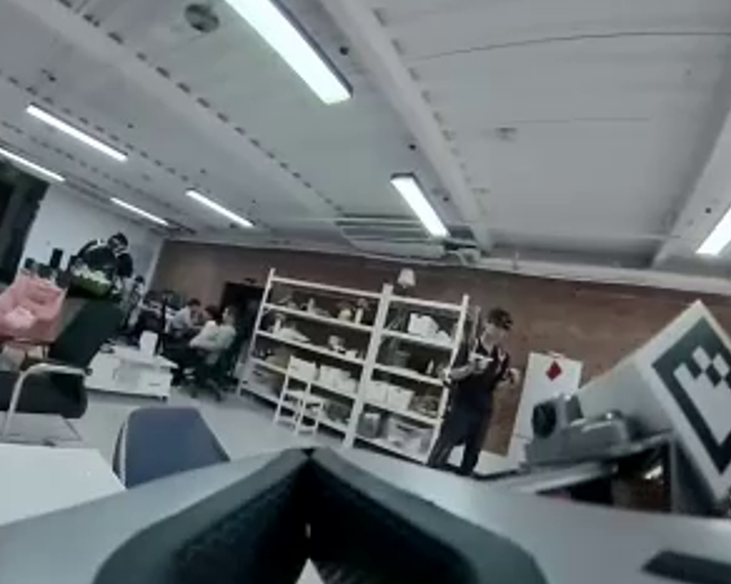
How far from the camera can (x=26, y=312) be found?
2657 mm

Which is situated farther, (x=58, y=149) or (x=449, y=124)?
(x=58, y=149)

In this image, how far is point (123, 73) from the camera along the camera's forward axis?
7.787 ft

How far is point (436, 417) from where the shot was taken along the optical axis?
414.7 centimetres

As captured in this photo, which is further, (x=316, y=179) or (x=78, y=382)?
(x=316, y=179)

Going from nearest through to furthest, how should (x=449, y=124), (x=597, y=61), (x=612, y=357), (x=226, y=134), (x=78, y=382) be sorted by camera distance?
(x=78, y=382)
(x=597, y=61)
(x=449, y=124)
(x=226, y=134)
(x=612, y=357)

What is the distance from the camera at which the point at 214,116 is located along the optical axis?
10.355 feet

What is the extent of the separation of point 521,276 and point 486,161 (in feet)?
6.350

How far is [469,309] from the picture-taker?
15.305ft

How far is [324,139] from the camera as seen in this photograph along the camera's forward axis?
10.805 feet

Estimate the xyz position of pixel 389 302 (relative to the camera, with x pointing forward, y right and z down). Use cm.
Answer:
(469.6, 29.5, 12.4)

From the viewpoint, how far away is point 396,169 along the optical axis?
11.717 ft

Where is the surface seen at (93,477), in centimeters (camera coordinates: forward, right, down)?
(54.8, -47.8, 35.3)

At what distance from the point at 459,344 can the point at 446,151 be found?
2.183 meters

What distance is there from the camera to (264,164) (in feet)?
12.640

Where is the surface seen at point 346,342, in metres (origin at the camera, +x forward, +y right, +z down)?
(4.793, -0.229, 0.636)

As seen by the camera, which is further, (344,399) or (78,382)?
(344,399)

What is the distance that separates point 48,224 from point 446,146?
5.358 metres

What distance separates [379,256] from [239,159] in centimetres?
219.4

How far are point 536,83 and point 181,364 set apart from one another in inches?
184.49

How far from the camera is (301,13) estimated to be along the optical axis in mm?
1888

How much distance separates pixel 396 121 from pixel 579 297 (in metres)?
2.988

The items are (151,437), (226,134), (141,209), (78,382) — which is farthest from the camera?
(141,209)
